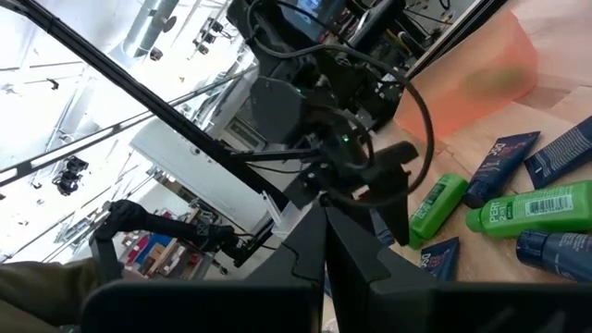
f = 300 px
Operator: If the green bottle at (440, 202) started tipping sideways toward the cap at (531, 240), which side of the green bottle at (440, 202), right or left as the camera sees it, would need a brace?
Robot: Right.
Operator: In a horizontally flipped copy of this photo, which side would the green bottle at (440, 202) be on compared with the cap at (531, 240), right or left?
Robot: Right.
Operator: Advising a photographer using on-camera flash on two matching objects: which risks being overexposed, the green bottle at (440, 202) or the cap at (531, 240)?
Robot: The cap.
